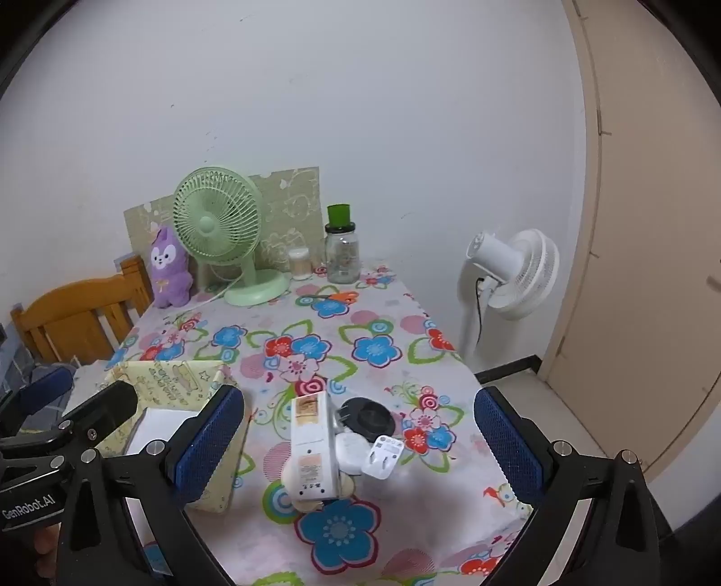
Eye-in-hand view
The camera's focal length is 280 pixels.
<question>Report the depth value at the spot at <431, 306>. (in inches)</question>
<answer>37.0</answer>
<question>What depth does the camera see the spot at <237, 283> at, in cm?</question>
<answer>66.3</answer>
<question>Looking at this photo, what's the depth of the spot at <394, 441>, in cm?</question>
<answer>24.4</answer>
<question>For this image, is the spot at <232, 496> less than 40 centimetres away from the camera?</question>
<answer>Yes</answer>
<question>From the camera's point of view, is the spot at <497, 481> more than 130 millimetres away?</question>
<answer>Yes</answer>
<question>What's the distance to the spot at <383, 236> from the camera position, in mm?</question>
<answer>785</answer>
